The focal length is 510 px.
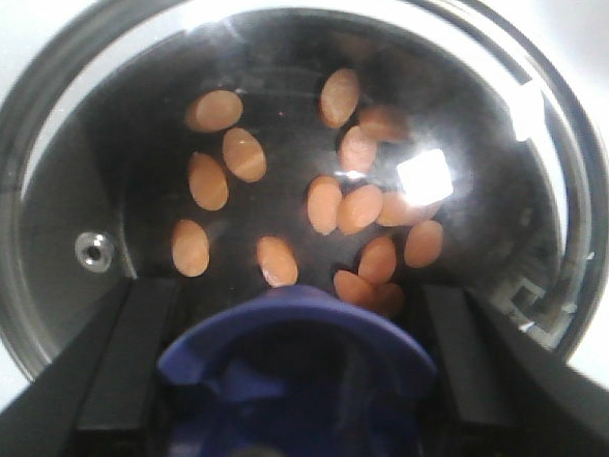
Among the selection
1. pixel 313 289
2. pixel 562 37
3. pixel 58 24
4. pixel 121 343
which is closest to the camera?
pixel 121 343

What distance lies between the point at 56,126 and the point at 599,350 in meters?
0.285

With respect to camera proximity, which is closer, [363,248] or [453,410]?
[453,410]

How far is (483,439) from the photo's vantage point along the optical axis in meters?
0.081

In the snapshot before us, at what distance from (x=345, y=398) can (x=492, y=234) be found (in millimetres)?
150

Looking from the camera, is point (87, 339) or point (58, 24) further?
point (58, 24)

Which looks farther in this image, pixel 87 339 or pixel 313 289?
pixel 313 289

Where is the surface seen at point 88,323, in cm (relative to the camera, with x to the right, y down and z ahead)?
(-3.9, 1.7, 9.2)

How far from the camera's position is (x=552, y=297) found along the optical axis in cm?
21.2

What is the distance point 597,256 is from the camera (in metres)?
0.209

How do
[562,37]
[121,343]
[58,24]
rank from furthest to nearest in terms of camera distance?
[562,37]
[58,24]
[121,343]

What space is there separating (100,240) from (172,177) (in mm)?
42

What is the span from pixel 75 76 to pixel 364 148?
12.3 centimetres

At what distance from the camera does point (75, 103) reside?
18.8 cm

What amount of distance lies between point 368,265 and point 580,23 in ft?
0.488

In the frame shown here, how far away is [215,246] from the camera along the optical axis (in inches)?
9.35

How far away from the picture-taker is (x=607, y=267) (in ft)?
0.672

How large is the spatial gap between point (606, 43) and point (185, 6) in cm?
19.3

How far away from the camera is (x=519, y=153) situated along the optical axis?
8.72 inches

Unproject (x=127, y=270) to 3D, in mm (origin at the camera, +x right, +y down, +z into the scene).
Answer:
(-81, 19, 232)

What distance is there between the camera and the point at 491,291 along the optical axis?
221mm

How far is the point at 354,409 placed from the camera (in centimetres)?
9.6

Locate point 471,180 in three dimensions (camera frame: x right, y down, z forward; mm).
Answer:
(75, -21, 229)
